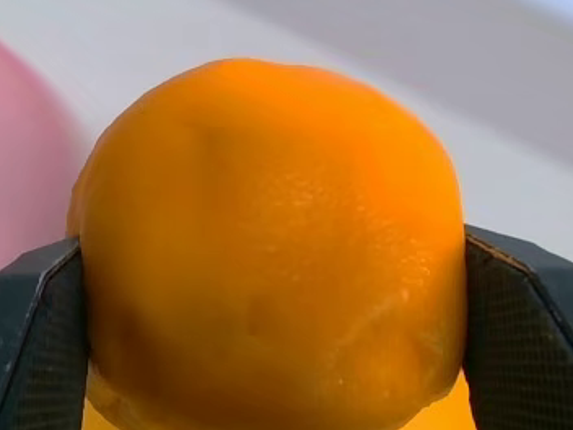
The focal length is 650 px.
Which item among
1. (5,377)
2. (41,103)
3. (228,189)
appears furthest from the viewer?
(41,103)

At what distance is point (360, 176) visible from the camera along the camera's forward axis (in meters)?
0.09

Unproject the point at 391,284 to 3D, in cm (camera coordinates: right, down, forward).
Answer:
(1.3, 0.9, 8.2)

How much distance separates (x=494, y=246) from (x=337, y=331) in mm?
25

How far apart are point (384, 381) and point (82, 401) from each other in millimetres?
40

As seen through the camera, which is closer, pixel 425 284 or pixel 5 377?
pixel 5 377

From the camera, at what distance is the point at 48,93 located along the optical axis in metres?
0.29

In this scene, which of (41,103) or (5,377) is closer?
(5,377)

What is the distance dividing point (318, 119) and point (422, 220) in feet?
0.06

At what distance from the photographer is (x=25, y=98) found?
272 mm

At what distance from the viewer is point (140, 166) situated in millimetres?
86

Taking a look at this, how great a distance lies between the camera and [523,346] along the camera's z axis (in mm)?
78

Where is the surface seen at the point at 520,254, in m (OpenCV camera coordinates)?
(0.029, 0.005, 0.085)

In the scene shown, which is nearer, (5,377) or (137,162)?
(5,377)

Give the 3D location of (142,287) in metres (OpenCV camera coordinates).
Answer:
(-0.018, 0.009, 0.081)

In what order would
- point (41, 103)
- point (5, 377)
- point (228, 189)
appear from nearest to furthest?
point (5, 377) < point (228, 189) < point (41, 103)

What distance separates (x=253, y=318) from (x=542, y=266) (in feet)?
0.12

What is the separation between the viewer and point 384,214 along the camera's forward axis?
0.281ft

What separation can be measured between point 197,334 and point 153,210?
0.02 m

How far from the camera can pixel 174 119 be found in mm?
88

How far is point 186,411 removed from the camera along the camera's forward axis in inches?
3.15

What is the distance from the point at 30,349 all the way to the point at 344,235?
0.04 meters

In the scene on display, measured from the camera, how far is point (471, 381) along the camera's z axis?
0.302 ft
